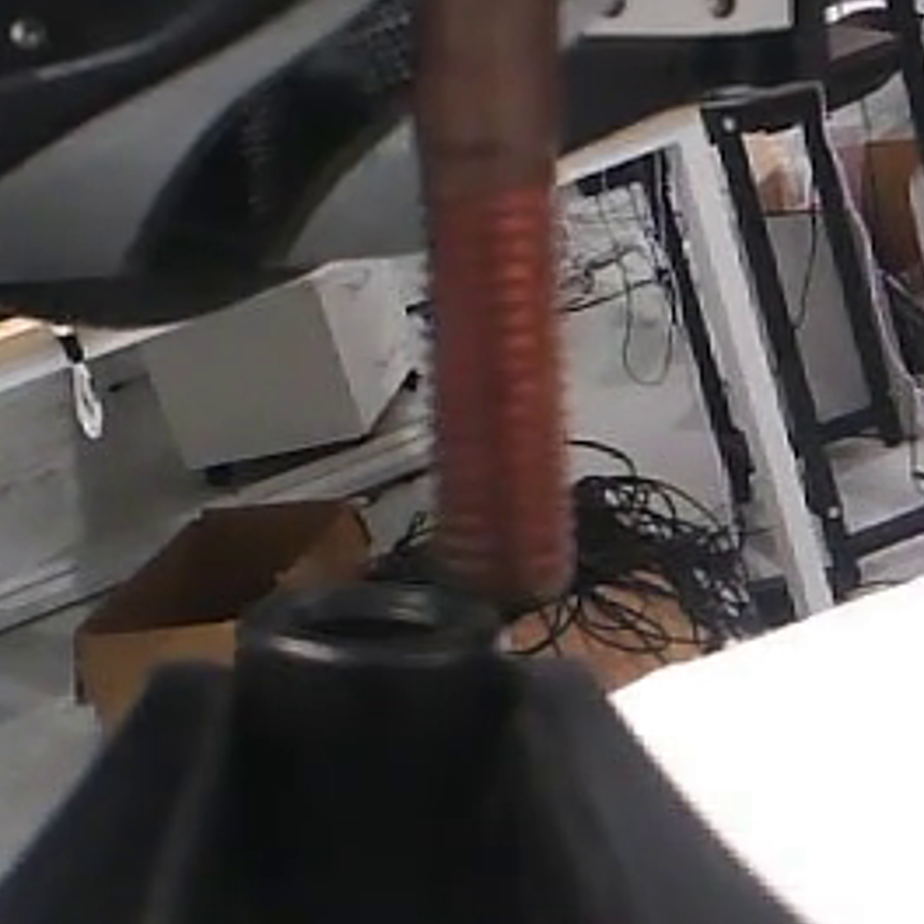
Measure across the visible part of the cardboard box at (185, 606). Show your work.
Actual size ≈ 42.2 cm
Opposite edges: (78, 675), (347, 505)
Size in the image = √((347 - 78)² + (675 - 505)²) = 318 px
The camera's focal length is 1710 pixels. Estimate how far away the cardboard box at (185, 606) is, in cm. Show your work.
Depth = focal length × actual size / size in the image = 1710 × 42.2 / 318 = 226.9 cm
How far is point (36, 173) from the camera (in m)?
0.139
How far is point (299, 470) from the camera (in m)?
3.174
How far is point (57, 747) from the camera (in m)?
2.551
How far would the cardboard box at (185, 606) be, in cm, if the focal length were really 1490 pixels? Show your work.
Depth = focal length × actual size / size in the image = 1490 × 42.2 / 318 = 197.7 cm
